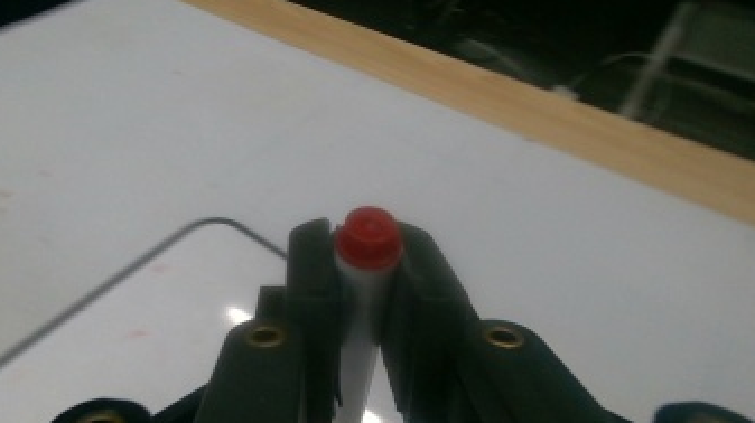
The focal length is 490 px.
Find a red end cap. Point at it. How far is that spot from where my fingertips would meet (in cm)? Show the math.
Where the fingertips would meet: at (353, 276), depth ≈ 11.2 cm
Red end cap: at (366, 236), depth ≈ 8.4 cm
Ahead = object depth - fingertip depth = 8.4 - 11.2 = -2.8 cm
Right of the fingertips ≈ 0.0 cm
Down from the fingertips ≈ -0.9 cm
Total distance = sqrt(ahead^2 + right^2 + down^2) = sqrt((-2.8)^2 + 0.0^2 + (-0.9)^2) = 2.9 cm
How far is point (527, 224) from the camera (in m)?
0.25
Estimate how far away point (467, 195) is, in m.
0.26
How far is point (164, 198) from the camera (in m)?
0.26
